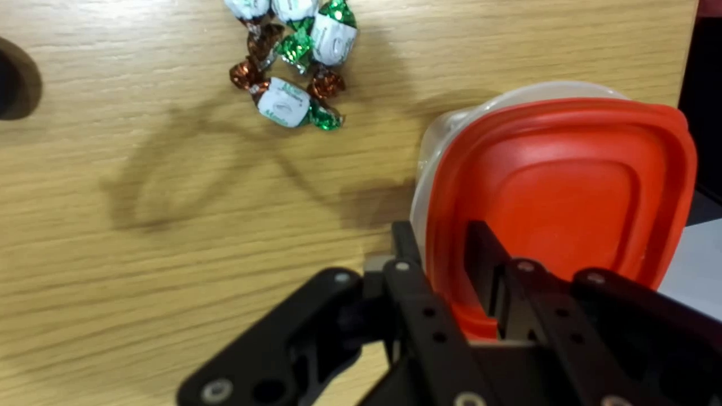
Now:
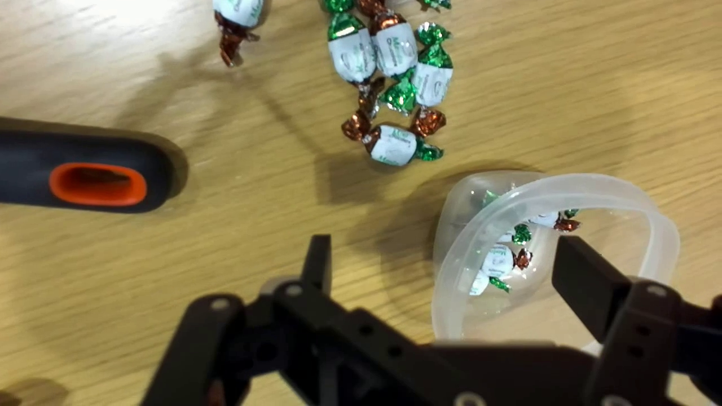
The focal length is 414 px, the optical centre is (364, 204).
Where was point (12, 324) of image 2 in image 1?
out of view
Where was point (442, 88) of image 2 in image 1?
[342, 47]
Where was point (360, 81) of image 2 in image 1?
[248, 18]
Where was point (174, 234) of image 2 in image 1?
[17, 164]
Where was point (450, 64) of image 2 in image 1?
[353, 22]
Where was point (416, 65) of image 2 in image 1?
[315, 16]
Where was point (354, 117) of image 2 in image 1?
[243, 63]
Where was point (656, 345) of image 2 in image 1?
on the gripper
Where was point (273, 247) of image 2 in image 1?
[140, 200]
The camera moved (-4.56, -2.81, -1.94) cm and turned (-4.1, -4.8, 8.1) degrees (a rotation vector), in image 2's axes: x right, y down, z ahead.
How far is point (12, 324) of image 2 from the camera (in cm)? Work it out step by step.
Match in image 1: out of view, so can't triangulate
Estimated depth: about 23.8 cm
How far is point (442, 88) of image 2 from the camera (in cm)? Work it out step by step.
Match in image 1: (342, 47)
Lens distortion: small
Without the rotation = (342, 47) rotated by (4.1, 4.8, -8.1) degrees = (352, 15)
Parallax in x = 352 - 442 = -90 px
Pixels from centre = 352 - 364 = -12 px
Depth = (focal length * move right - pixels from centre * move ahead) / parallax = (414 * (-4.56) - (-12) * (-1.94)) / (-90) = (-1887.84 - 23.28) / (-90) = -1911.12 / (-90) = 21.2 cm
